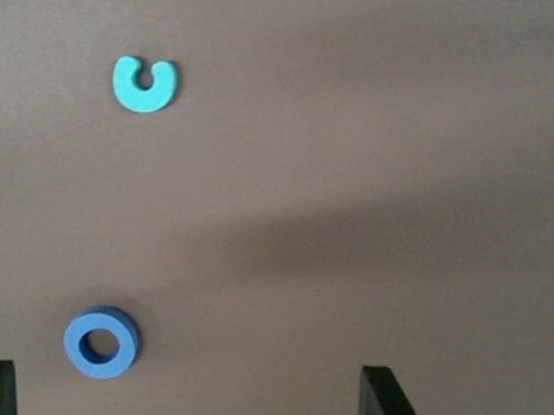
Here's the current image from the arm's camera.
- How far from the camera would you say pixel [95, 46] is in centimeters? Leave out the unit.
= 23.1
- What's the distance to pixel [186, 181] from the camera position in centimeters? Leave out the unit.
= 24.7
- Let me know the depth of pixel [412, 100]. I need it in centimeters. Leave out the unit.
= 23.9
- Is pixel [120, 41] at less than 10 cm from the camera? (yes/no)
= no
